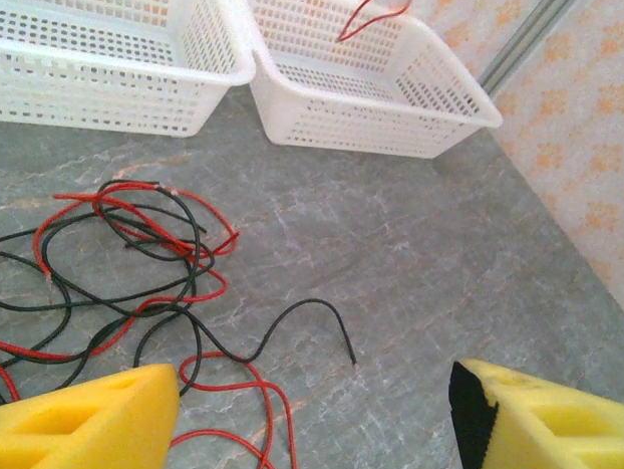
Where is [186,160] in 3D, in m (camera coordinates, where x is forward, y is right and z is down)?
(0.410, -0.132, -0.078)

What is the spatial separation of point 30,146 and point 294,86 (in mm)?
245

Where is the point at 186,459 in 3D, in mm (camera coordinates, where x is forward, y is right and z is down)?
(257, -83, 148)

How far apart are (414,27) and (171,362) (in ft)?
2.025

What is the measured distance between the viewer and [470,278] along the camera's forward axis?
1.570 feet

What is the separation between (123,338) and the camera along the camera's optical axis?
284 mm

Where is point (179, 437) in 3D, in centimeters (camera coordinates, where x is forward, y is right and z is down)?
(26.1, -8.9, 13.6)

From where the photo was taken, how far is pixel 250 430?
28.2 centimetres

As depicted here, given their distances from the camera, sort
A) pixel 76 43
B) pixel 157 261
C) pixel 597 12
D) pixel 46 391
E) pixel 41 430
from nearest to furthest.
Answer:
1. pixel 41 430
2. pixel 46 391
3. pixel 157 261
4. pixel 76 43
5. pixel 597 12

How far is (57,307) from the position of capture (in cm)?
27.4

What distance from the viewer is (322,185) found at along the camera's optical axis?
47.3 cm

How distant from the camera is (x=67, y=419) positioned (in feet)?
0.238

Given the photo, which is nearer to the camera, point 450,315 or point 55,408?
point 55,408

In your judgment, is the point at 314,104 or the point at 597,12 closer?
the point at 314,104

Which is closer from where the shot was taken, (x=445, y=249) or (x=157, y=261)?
(x=157, y=261)

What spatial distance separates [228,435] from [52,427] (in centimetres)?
22.5

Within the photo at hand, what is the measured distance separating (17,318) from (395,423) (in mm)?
297

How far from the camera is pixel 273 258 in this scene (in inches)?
14.98

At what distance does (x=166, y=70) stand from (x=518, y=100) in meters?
0.704

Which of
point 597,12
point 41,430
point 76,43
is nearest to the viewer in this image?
point 41,430

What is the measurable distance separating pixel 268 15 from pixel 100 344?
1.583 feet

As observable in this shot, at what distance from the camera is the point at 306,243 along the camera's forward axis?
0.408 m

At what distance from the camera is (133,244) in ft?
1.053
